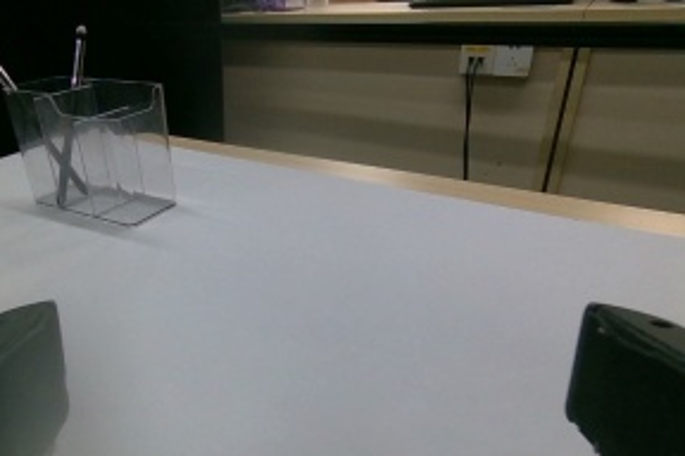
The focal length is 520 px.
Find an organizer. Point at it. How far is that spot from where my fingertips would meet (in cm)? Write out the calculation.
Where the fingertips would meet: pixel (308, 314), depth ~ 11.2 cm
Organizer: pixel (89, 127), depth ~ 38.0 cm
Ahead = object depth - fingertip depth = 38.0 - 11.2 = 26.8 cm
Right of the fingertips ~ -14.1 cm
Down from the fingertips ~ -12.3 cm
Total distance = sqrt(ahead**2 + right**2 + down**2) = sqrt(26.8**2 + (-14.1)**2 + (-12.3)**2) = 32.7 cm
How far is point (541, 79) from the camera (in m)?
1.288
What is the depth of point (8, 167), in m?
0.574
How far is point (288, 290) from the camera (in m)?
0.321
